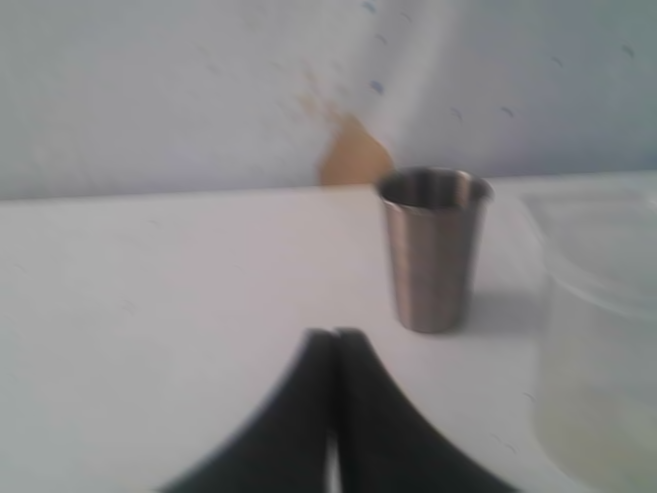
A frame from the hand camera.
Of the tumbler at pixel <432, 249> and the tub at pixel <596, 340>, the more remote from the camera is the tumbler.
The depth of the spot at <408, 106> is 28.0 inches.
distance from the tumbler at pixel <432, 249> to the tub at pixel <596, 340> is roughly 6.1 inches
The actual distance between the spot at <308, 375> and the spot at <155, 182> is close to 28.3 inches.
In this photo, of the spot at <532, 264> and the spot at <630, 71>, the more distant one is the spot at <630, 71>.
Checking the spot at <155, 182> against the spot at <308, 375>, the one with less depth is the spot at <308, 375>.
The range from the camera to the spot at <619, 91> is 27.6 inches.
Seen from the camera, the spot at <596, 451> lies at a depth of 10.6 inches.
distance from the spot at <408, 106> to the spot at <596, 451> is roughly 20.7 inches
